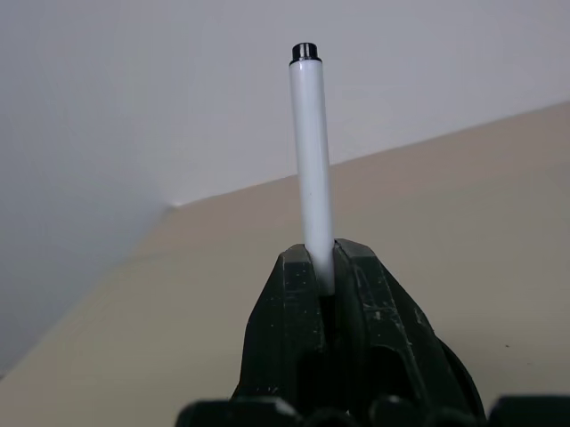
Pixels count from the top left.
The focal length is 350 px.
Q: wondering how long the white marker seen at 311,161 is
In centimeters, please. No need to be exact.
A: 6 cm
